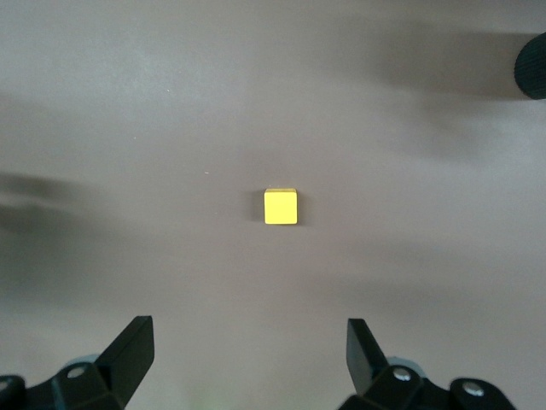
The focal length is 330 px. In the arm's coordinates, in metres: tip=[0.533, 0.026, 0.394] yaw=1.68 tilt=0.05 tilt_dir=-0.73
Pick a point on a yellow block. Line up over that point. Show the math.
Yellow block: at (279, 201)
Where the gripper would land: (275, 210)
Gap right in the image ≈ 0.007 m
Gap up in the image ≈ 0.014 m
Image right, in the arm's axes = (cos(yaw), sin(yaw)) = (cos(1.68), sin(1.68)) = (-0.109, 0.994)
Image up, in the arm's axes = (-sin(yaw), cos(yaw)) = (-0.994, -0.109)
Move = gap right * image right + gap up * image up = 0.007 * (-0.109, 0.994) + 0.014 * (-0.994, -0.109) = (-0.015, 0.005) m
New position = tip + move = (0.533, 0.026) + (-0.015, 0.005) = (0.518, 0.031) m
Distance to move = sqrt((-0.015)^2 + 0.005^2) = 0.016 m
Lined up already (within 0.02 m)? 0.016 < 0.02, so yes
